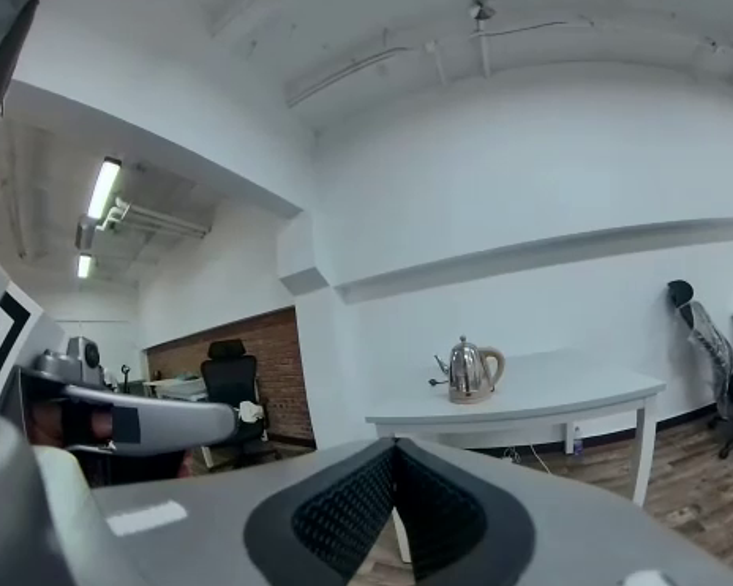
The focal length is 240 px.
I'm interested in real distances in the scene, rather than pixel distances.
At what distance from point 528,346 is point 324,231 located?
5.683ft

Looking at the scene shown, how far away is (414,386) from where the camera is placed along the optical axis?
1.095 metres

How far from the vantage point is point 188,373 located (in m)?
3.047

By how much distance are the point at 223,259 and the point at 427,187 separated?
8.013 ft

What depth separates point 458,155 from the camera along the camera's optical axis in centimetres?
152.5

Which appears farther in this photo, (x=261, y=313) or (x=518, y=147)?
(x=261, y=313)

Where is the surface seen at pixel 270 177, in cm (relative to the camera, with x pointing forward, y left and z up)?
(171.1, 72.3, 86.2)

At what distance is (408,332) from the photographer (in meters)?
1.705

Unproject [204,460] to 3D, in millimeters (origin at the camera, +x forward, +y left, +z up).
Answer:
(1805, 1641, -1536)

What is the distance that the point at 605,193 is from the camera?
1.028 m

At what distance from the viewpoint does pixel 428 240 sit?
155.7 cm

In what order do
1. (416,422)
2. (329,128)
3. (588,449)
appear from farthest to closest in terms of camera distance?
(329,128) → (588,449) → (416,422)

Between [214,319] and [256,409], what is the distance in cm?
148.2

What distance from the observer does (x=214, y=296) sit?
2.781 m

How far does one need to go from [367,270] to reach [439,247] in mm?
546

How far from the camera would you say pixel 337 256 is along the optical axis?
1.894 meters

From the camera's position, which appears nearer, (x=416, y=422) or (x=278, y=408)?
(x=416, y=422)

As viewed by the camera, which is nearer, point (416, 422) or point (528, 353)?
point (416, 422)

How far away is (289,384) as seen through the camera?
2227 mm

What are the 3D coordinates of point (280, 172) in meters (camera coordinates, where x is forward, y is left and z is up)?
(1.791, 0.684, 0.937)

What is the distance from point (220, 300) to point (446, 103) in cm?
301.9

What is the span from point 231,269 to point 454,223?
95.01 inches

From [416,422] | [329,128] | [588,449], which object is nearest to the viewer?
[416,422]
